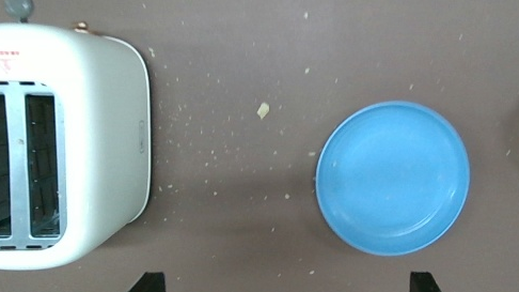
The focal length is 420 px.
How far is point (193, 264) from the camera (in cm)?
54.2
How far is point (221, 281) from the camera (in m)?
0.547
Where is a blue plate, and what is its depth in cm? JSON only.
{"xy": [393, 175], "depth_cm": 54.5}
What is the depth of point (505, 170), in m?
0.560
